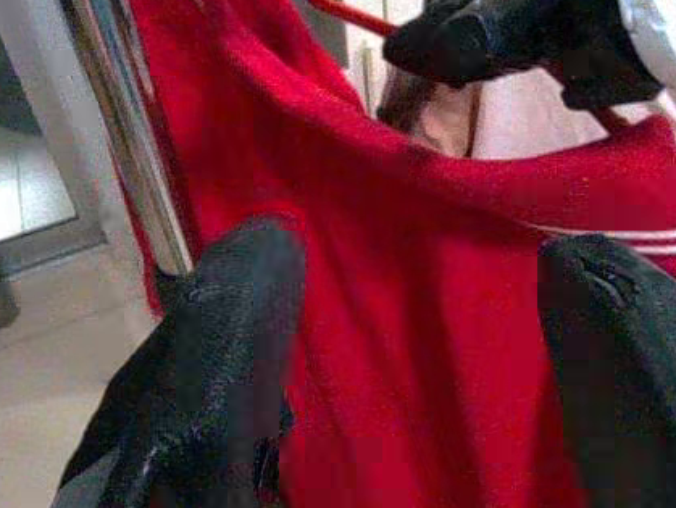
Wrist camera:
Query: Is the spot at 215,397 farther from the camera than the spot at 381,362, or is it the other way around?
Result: the spot at 381,362
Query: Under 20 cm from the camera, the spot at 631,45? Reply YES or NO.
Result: YES
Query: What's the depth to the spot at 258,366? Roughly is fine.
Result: 7 cm
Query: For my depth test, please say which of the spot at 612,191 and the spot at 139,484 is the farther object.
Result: the spot at 612,191
